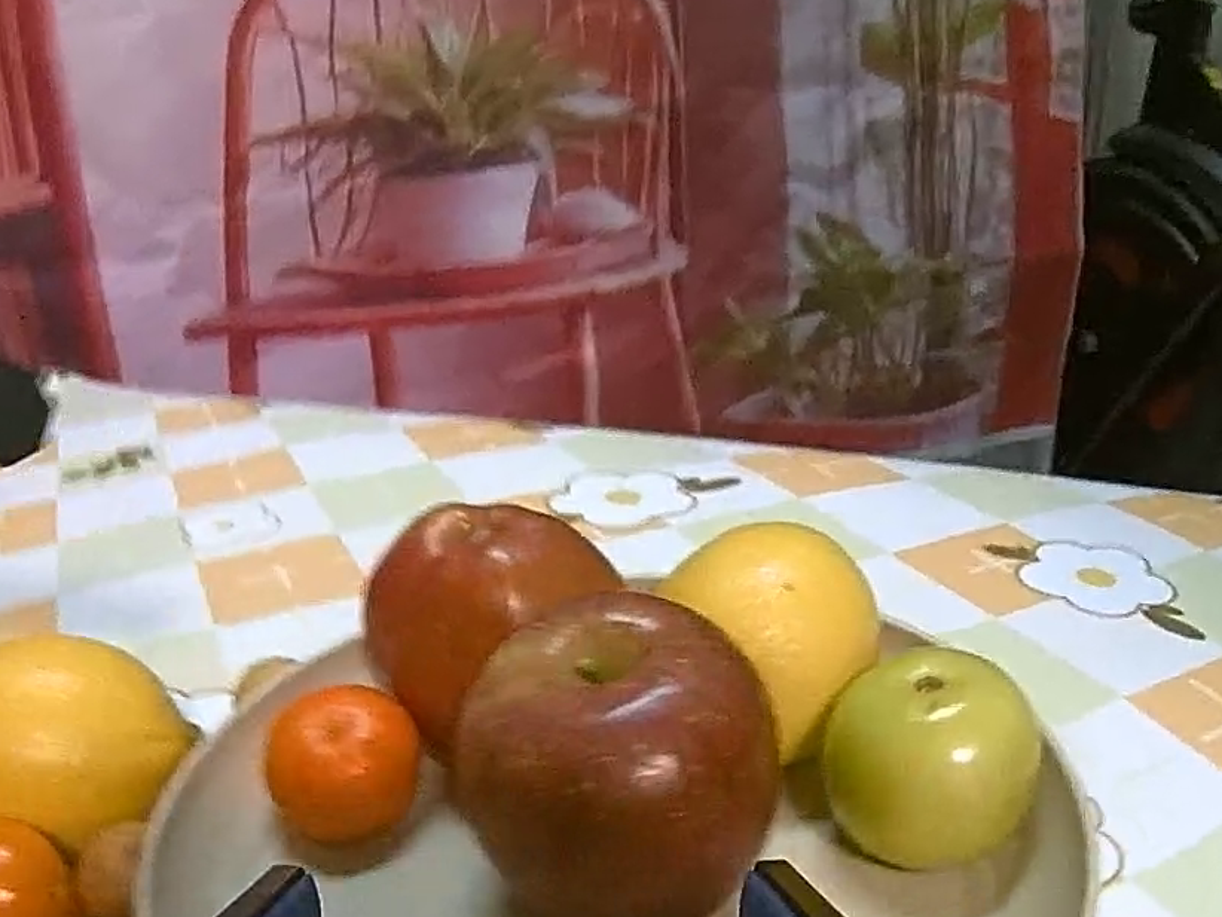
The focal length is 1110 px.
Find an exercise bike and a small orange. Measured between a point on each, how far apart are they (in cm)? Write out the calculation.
Exercise bike: pixel (1188, 387), depth ≈ 108.8 cm
Small orange: pixel (345, 749), depth ≈ 24.0 cm
Offset in the image plane ≈ 84.6 cm
Depth offset = 108.8 - 24.0 = 84.8 cm
Straight-line distance = √(offset in the image plane² + depth offset²) = √(84.6² + 84.8²) = 119.8 cm
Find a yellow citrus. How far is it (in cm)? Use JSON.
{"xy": [64, 736], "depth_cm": 23.2}
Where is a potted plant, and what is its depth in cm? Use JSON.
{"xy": [452, 125], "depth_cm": 87.4}
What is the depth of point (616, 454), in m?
0.469
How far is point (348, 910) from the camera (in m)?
0.231
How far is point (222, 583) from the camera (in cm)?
38.2
